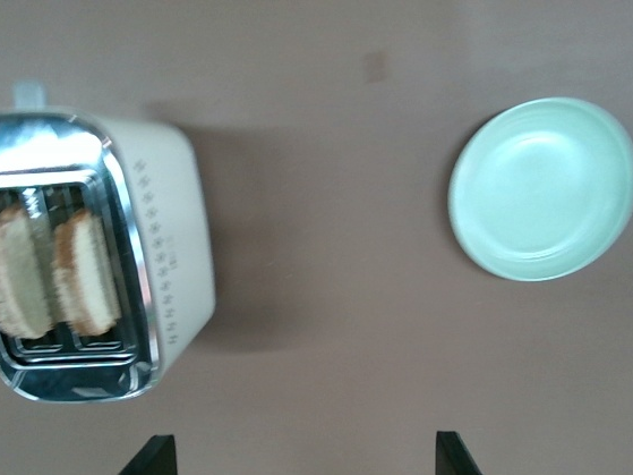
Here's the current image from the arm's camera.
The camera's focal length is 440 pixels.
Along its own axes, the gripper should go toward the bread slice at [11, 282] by 0.234m left and 0.043m up.
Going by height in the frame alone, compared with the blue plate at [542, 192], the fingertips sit lower.
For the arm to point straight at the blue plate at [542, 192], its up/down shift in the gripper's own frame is 0.129m up.
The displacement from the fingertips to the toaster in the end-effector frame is 0.207m left, 0.133m up and 0.177m forward.
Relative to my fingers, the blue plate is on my right.
